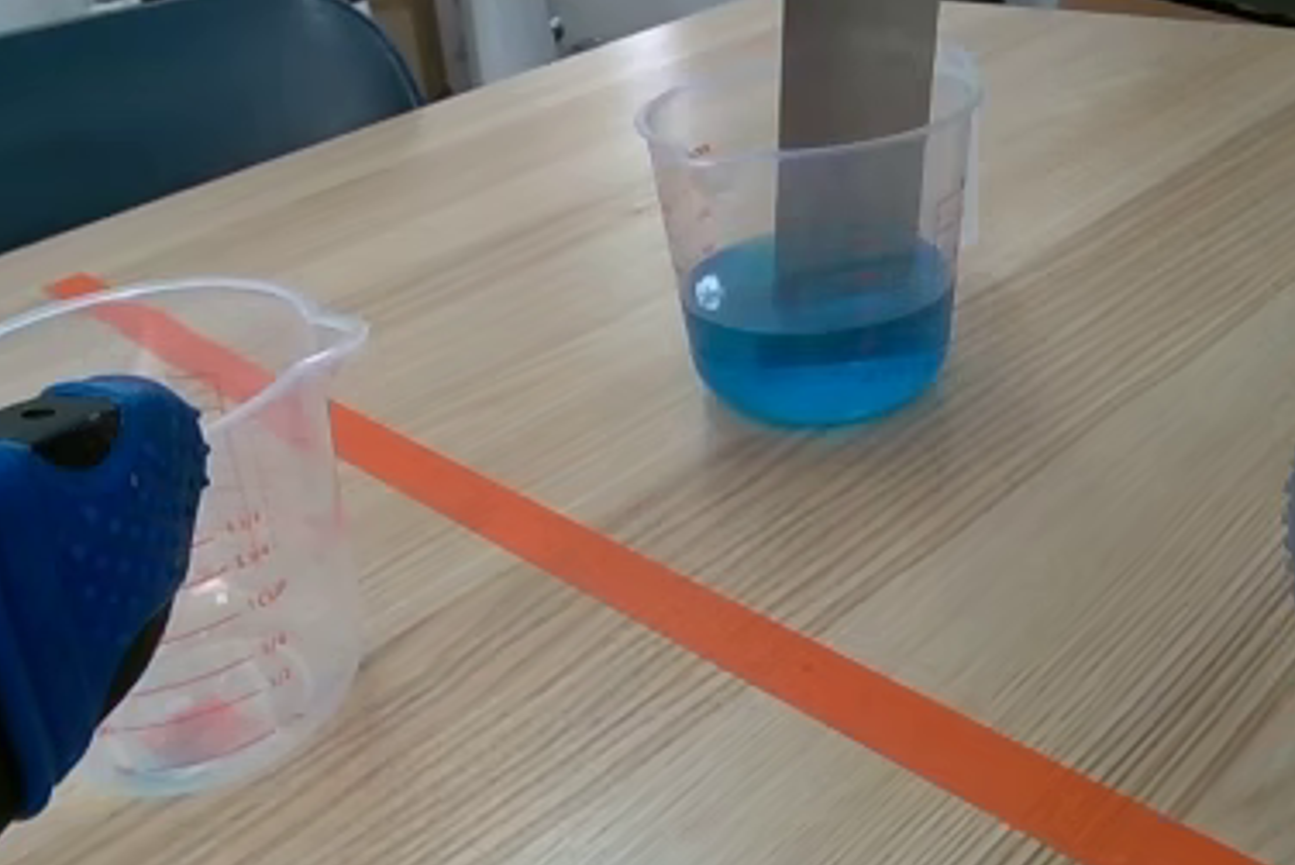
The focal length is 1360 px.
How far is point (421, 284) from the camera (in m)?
0.528
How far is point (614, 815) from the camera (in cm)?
26.8
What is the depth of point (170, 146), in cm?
72.1
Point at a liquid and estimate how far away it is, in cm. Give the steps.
Location: (838, 353)
Edge pixels: (689, 328), (950, 340)
Size in pixels = √((950 - 689)² + (340 - 328)²) = 261 px
True size ≈ 7.5 cm
Depth = focal length · true size / size in pixels = 1360 · 7.5 / 261 = 39.1 cm
